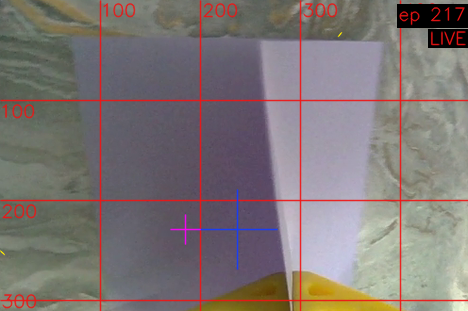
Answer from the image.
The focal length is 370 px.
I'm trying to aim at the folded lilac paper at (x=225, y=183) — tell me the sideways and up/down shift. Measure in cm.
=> 1.9 cm left; 1.7 cm up.
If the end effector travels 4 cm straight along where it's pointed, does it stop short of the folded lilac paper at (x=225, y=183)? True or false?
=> False.
